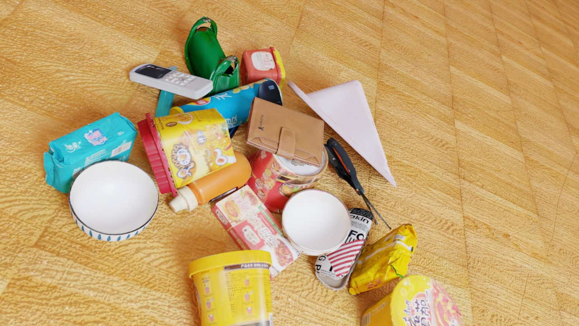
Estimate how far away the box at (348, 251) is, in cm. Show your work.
Edge pixels: (361, 208), (325, 286)
Actual size across the line of sight ≈ 15.4 cm
Size in pixels = √((361 − 325)² + (286 − 208)²) = 86 px
Focal length ≈ 420 px
Depth = focal length × actual size ÷ size in pixels = 420 × 15.4 ÷ 86 = 75.2 cm
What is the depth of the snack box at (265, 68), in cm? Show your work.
Edge pixels: (240, 70), (284, 70)
Actual size across the line of sight ≈ 9.3 cm
Size in pixels = 284 − 240 = 44 px
Depth = focal length × actual size ÷ size in pixels = 420 × 9.3 ÷ 44 = 88.8 cm
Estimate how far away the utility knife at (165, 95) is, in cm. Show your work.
Edge pixels: (173, 65), (162, 116)
Actual size across the line of sight ≈ 9.8 cm
Size in pixels = √((173 − 162)² + (116 − 65)²) = 52 px
Depth = focal length × actual size ÷ size in pixels = 420 × 9.8 ÷ 52 = 79.2 cm
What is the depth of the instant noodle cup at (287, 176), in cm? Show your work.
Edge pixels: (248, 160), (327, 160)
Actual size across the line of sight ≈ 14.1 cm
Size in pixels = 327 − 248 = 79 px
Depth = focal length × actual size ÷ size in pixels = 420 × 14.1 ÷ 79 = 75.0 cm
